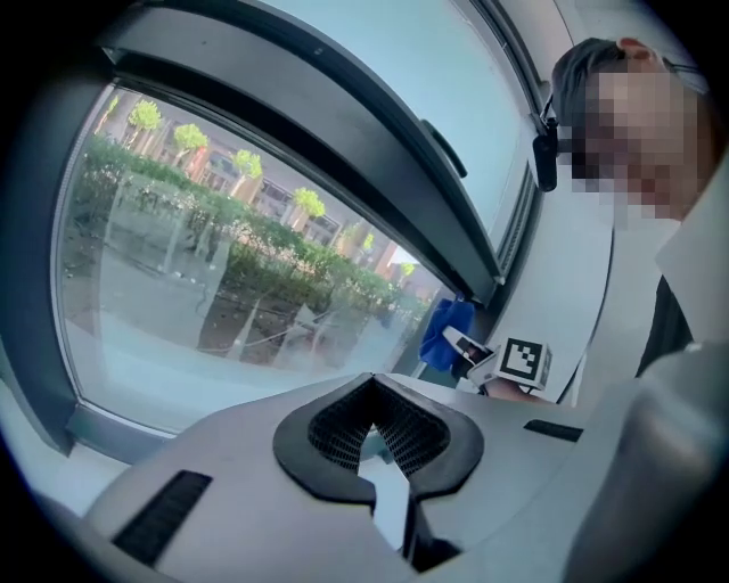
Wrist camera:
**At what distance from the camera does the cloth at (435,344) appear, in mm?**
312 mm or so.

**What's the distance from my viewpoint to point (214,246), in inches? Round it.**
Roughly 8 in from the viewpoint.

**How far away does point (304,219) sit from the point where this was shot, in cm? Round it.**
Approximately 25 cm.

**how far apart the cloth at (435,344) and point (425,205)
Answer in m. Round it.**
It's about 0.25 m.

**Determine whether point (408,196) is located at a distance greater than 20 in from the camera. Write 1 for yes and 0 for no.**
0

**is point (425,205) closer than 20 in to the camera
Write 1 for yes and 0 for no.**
1

